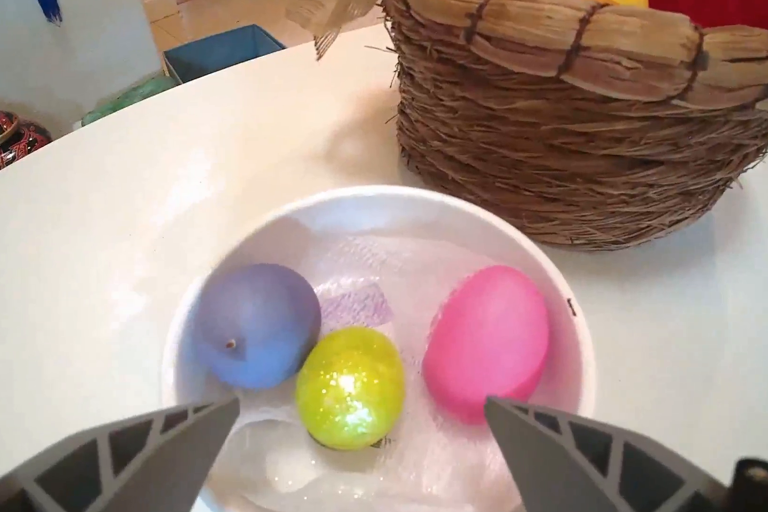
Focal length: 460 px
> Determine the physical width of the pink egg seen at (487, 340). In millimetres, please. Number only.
39
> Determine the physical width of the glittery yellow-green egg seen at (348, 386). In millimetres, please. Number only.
34
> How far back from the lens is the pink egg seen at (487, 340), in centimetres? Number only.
14.4
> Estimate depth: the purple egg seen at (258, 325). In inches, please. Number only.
5.6
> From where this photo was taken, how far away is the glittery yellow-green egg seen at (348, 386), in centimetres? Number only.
13.6
